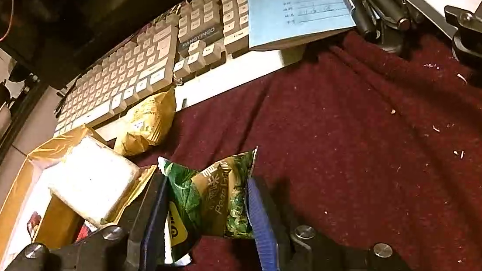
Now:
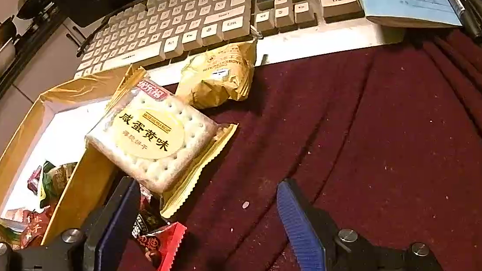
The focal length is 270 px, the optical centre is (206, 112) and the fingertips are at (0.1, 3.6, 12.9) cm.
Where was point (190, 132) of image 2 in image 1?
[120, 176]
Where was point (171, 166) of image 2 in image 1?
[108, 206]
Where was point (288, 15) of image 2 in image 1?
[197, 60]
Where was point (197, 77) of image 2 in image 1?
[125, 129]
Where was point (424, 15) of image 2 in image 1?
[311, 28]
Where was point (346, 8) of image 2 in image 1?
[244, 41]
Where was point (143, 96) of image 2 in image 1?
[86, 152]
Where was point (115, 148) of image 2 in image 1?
[69, 195]
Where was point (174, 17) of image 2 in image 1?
[119, 75]
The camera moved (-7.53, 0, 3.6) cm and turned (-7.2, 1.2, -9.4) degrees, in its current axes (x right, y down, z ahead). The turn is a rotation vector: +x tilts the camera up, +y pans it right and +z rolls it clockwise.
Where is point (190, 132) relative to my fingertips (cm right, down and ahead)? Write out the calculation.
In image 1: (120, 176)
Lens distortion: too large to triangulate
Estimated depth ≈ 18.9 cm
Right of the camera = (x − centre x) × depth ÷ focal length = (190 − 206) × 18.9 ÷ 270 = -1.1 cm
Down from the camera = (y − centre y) × depth ÷ focal length = (132 − 112) × 18.9 ÷ 270 = 1.4 cm
From the fingertips = (right, down, depth) − fingertips = (-1.1, 1.4, 18.9) − (0.1, 3.6, 12.9) = (-1.2, -2.2, 6.0) cm
Between the fingers? no
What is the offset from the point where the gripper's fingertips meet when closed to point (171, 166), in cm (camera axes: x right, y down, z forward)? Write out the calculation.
In image 1: (108, 206)
Lens distortion: too large to triangulate
Estimated depth ≈ 17.7 cm
Right of the camera = (x − centre x) × depth ÷ focal length = (171 − 206) × 17.7 ÷ 270 = -2.3 cm
Down from the camera = (y − centre y) × depth ÷ focal length = (166 − 112) × 17.7 ÷ 270 = 3.5 cm
From the fingertips = (right, down, depth) − fingertips = (-2.3, 3.5, 17.7) − (0.1, 3.6, 12.9) = (-2.4, -0.1, 4.8) cm
Between the fingers? no
